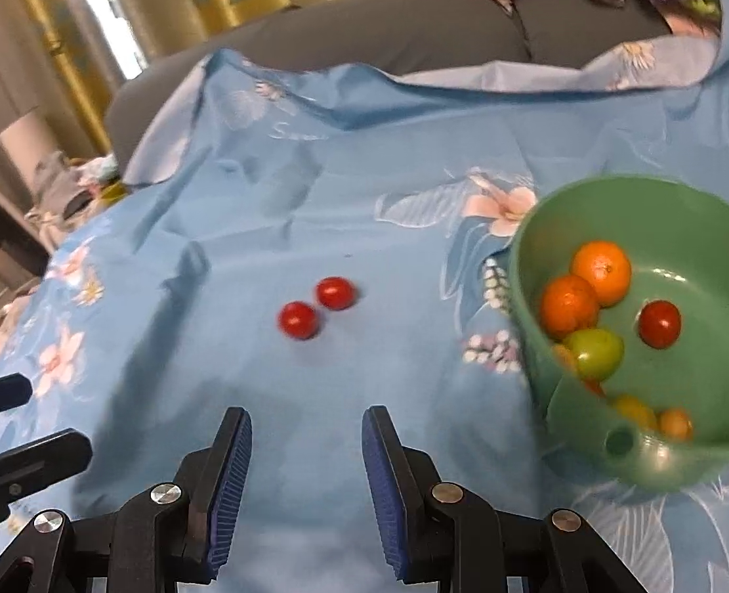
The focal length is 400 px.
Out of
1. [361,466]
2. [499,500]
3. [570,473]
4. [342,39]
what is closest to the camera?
[499,500]

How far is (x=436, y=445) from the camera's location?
0.684ft

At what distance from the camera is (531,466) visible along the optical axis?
0.163 m

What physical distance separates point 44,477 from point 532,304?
0.260 metres

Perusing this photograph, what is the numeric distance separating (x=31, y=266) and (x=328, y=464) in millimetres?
1505

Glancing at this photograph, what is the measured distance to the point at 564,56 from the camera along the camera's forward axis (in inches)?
18.65

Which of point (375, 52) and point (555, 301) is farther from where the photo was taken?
point (375, 52)

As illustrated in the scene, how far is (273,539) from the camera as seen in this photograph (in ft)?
0.546

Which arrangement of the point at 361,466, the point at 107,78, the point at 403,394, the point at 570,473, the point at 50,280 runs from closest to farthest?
1. the point at 570,473
2. the point at 361,466
3. the point at 403,394
4. the point at 50,280
5. the point at 107,78

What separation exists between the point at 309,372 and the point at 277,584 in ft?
0.480

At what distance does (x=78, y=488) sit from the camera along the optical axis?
0.198 meters

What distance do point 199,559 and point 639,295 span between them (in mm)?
299

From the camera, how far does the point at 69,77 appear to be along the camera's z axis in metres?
0.846

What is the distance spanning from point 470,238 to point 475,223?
0.050ft

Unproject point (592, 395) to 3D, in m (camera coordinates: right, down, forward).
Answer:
(0.089, 0.036, 0.135)

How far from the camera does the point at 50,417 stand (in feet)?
0.933

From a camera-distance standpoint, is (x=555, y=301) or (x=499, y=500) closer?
(x=499, y=500)

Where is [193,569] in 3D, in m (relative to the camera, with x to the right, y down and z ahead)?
(-0.030, 0.051, 0.058)

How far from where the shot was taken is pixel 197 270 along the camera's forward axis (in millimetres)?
376

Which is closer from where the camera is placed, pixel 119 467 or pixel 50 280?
pixel 119 467

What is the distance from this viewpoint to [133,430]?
25.4cm

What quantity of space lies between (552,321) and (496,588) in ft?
0.667

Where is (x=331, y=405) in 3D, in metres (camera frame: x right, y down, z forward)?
(-0.021, 0.070, 0.252)
